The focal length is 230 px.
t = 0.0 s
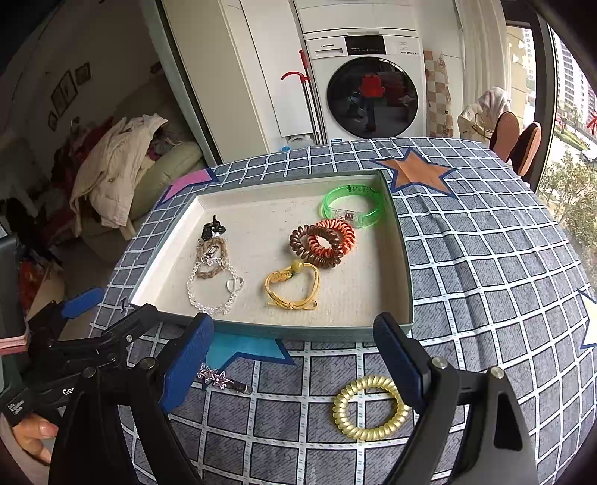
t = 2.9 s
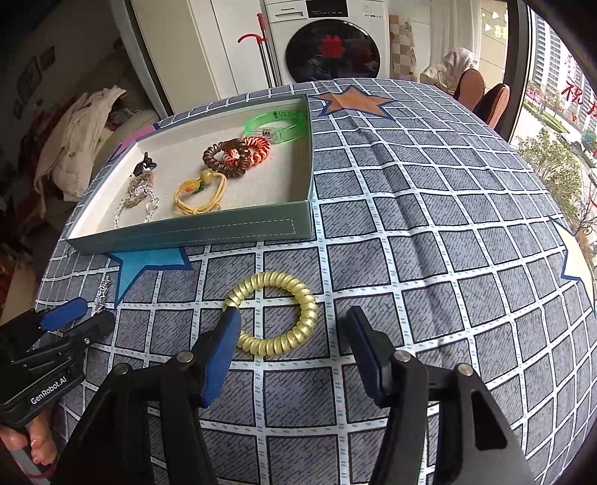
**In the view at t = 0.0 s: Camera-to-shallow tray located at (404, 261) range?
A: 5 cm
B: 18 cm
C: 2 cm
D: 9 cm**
B

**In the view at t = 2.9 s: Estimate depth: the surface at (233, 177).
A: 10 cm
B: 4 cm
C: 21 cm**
C

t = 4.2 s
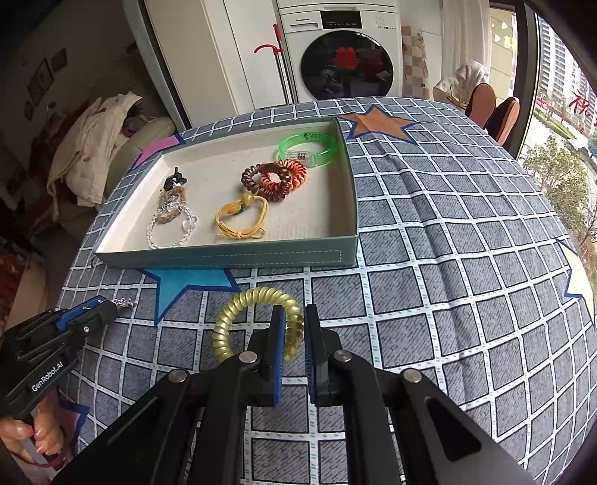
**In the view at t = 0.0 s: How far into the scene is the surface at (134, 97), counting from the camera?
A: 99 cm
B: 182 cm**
A

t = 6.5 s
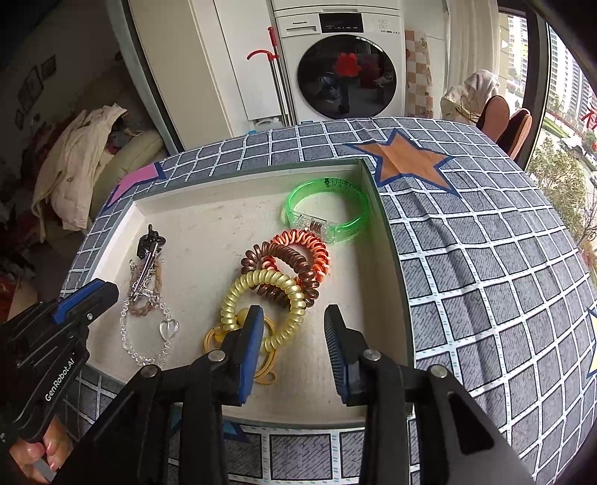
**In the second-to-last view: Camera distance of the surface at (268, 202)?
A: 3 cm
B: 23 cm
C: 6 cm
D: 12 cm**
B

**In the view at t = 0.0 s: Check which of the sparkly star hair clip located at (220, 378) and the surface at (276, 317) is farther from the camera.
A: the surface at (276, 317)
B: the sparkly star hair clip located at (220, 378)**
A

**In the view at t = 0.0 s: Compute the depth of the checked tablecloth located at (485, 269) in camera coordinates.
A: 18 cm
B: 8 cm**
A

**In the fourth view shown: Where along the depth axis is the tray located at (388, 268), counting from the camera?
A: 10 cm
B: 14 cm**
B

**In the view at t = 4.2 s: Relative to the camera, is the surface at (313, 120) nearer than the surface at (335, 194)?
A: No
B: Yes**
A

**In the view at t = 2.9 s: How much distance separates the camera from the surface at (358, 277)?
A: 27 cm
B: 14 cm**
B

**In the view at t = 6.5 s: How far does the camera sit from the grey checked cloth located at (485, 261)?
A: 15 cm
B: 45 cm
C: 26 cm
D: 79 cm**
A

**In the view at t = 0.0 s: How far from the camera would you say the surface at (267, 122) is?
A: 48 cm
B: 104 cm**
B

